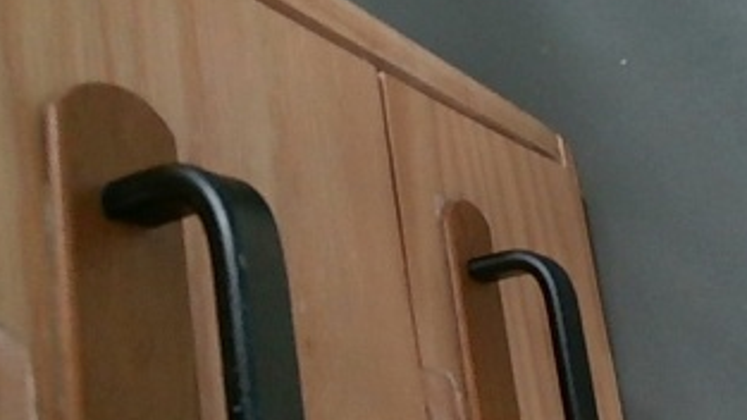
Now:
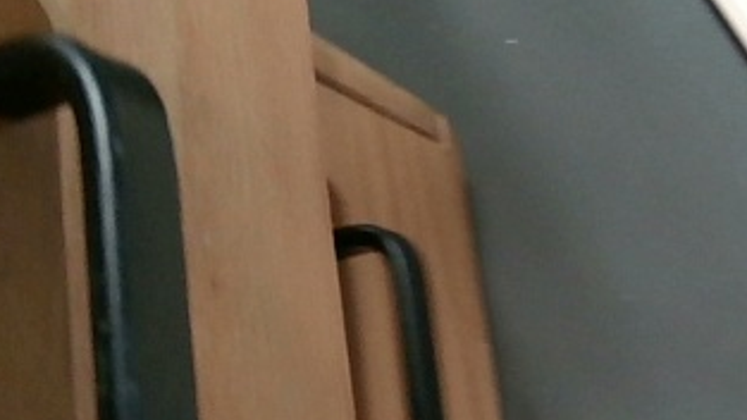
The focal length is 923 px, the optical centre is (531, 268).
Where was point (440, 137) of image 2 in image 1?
[559, 157]
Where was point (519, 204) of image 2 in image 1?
[637, 218]
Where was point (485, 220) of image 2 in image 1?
[604, 234]
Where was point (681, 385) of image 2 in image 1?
out of view
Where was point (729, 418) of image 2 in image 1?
out of view
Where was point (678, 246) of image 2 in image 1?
out of view
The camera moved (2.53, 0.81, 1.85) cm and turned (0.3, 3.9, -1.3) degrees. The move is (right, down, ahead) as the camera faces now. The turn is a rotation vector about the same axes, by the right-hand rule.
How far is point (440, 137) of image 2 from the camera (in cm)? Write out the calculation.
Same point in image 1: (559, 157)
Lens distortion: small
With the camera's turn undone = (559, 157) rotated by (-0.3, -3.9, 1.3) degrees = (499, 162)
Disparity in x = 499 - 440 = 59 px
Pixels from centre = 499 - 531 = -32 px
Depth = (focal length * move right - pixels from centre * move ahead) / disparity = (923 * 2.53 - (-32) * 1.85) / 59 = (2335.19 - (-59.2)) / 59 = 2394.39 / 59 = 40.6 cm
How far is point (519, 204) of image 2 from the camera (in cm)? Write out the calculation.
Same point in image 1: (637, 218)
Lens distortion: small
With the camera's turn undone = (637, 218) rotated by (-0.3, -3.9, 1.3) degrees = (575, 225)
Disparity in x = 575 - 519 = 56 px
Pixels from centre = 575 - 531 = 44 px
Depth = (focal length * move right - pixels from centre * move ahead) / disparity = (923 * 2.53 - 44 * 1.85) / 56 = (2335.19 - 81.4) / 56 = 2253.79 / 56 = 40.2 cm
